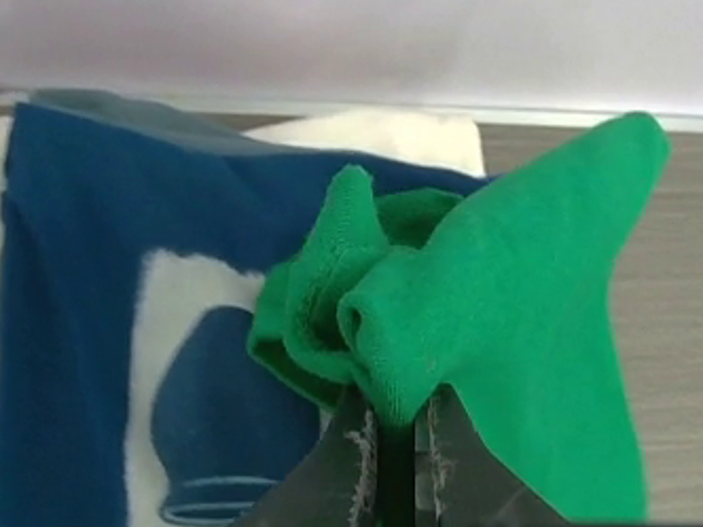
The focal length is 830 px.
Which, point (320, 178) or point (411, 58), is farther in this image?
point (411, 58)

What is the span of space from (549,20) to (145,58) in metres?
0.228

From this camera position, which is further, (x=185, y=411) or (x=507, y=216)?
(x=185, y=411)

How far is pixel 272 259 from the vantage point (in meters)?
0.328

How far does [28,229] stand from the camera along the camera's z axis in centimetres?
29.6

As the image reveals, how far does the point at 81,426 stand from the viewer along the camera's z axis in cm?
28.1

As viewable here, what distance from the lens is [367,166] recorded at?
14.18 inches

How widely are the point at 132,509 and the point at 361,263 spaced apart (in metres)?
0.168

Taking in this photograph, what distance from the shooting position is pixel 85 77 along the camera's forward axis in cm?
50.1

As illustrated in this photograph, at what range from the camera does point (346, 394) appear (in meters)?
0.127

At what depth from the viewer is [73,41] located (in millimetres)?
464

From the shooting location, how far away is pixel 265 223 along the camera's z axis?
1.089 ft

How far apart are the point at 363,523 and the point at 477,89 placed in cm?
47.6

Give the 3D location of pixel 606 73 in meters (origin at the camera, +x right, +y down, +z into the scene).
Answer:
(0.160, -0.119, 0.510)

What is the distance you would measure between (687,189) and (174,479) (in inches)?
16.18

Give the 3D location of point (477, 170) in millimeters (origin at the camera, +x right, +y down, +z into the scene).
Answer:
(68, -50, 441)

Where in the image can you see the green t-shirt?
[528,299]

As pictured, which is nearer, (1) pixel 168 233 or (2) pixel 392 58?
(1) pixel 168 233
